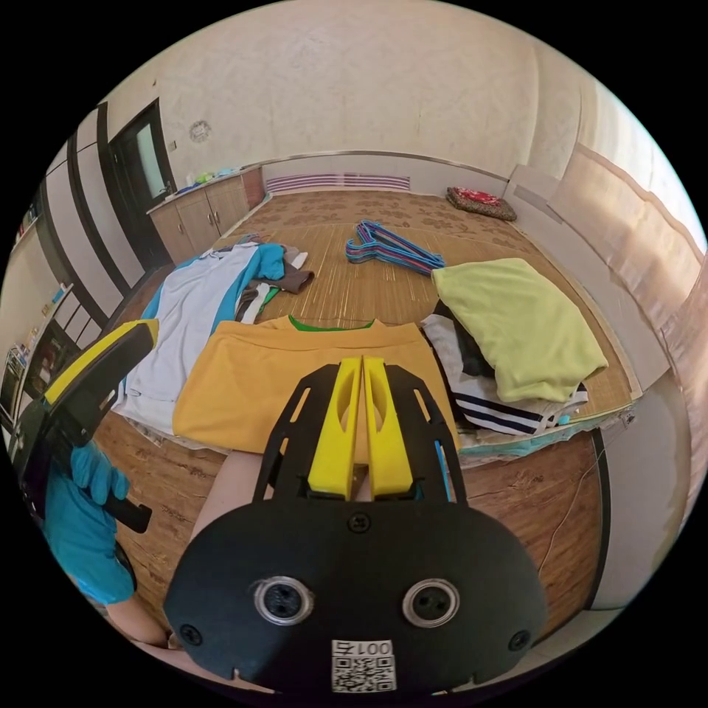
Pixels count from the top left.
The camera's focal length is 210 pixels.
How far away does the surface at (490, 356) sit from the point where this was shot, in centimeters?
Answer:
The surface at (490, 356) sits about 27.3cm away.
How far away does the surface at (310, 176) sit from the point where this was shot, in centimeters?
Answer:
The surface at (310, 176) sits about 147.4cm away.
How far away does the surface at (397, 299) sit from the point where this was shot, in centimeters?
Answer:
The surface at (397, 299) sits about 63.7cm away.
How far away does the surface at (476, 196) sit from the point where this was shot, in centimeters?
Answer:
The surface at (476, 196) sits about 134.2cm away.
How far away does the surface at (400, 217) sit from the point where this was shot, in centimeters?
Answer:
The surface at (400, 217) sits about 113.3cm away.
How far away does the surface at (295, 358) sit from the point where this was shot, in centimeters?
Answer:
The surface at (295, 358) sits about 47.4cm away.
